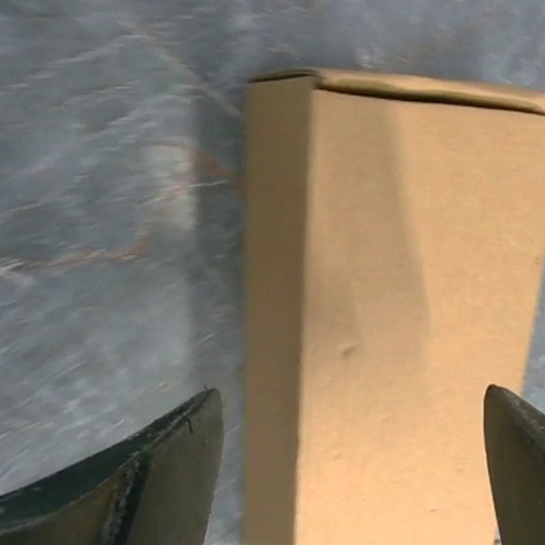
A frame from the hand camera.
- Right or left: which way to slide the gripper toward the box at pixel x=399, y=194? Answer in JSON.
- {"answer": "right"}
